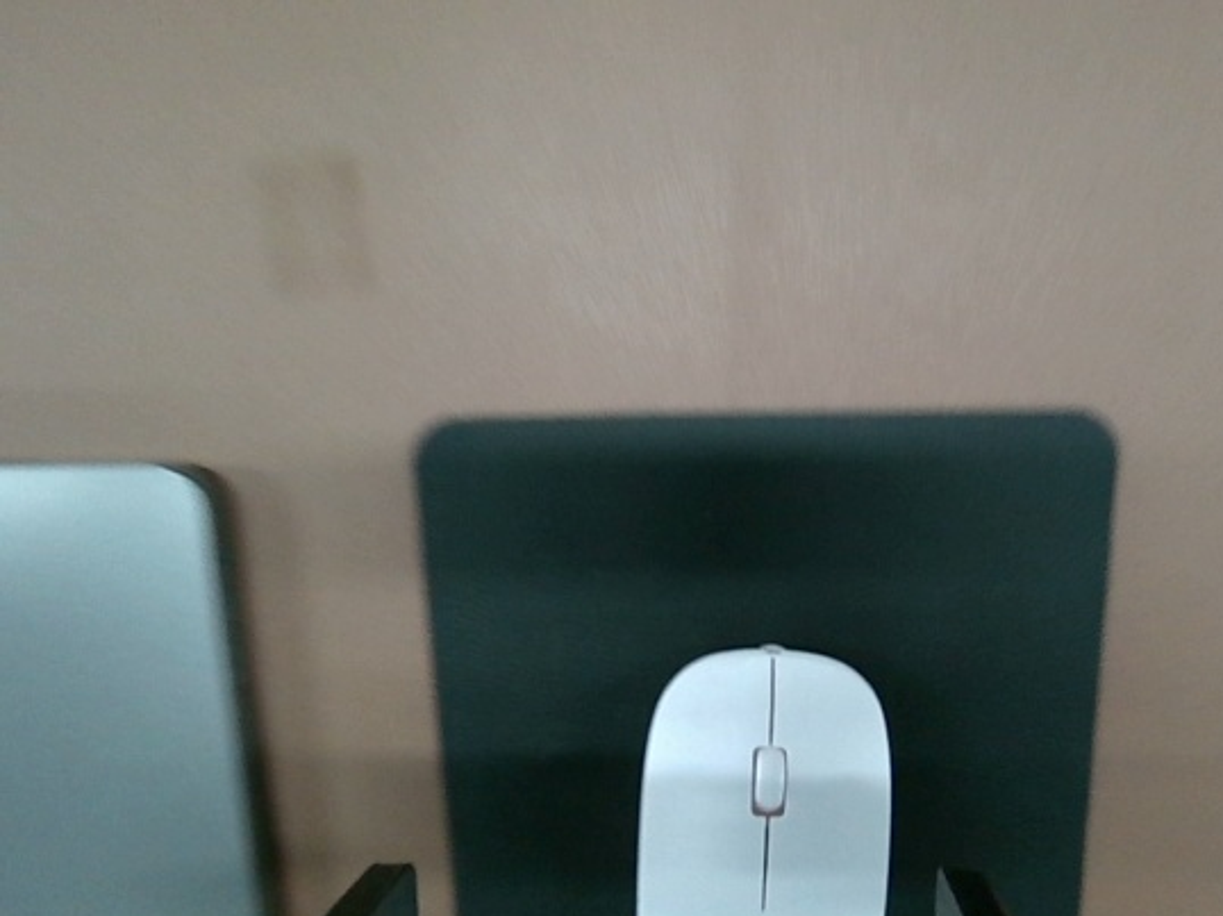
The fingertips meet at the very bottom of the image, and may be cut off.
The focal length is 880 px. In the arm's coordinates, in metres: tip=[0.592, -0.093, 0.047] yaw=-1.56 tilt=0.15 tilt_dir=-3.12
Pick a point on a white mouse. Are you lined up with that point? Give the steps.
White mouse: at (767, 853)
Spot straight below the gripper: (690, 769)
Offset right in the image ≈ 0.018 m
Offset up in the image ≈ -0.022 m
Image right, in the arm's axes = (cos(yaw), sin(yaw)) = (cos(-1.56), sin(-1.56)) = (0.011, -1.000)
Image up, in the arm's axes = (-sin(yaw), cos(yaw)) = (1.000, 0.011)
Move = offset right * image right + offset up * image up = 0.018 * (0.011, -1.000) + (-0.022) * (1.000, 0.011) = (-0.022, -0.018) m
New position = tip + move = (0.592, -0.093) + (-0.022, -0.018) = (0.570, -0.111) m
Distance to move = sqrt((-0.022)^2 + (-0.018)^2) = 0.028 m
Lined up (within 0.02 m)? 0.028 >= 0.02, so no
